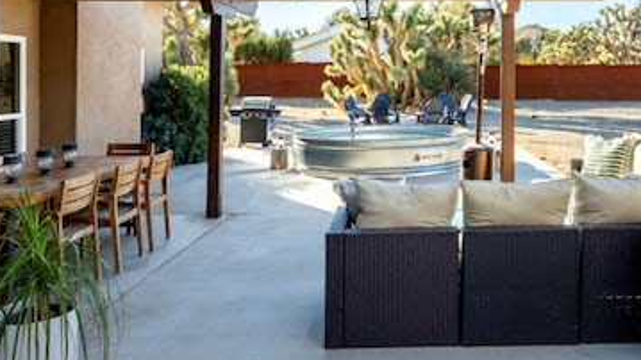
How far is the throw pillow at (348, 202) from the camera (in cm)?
379.7
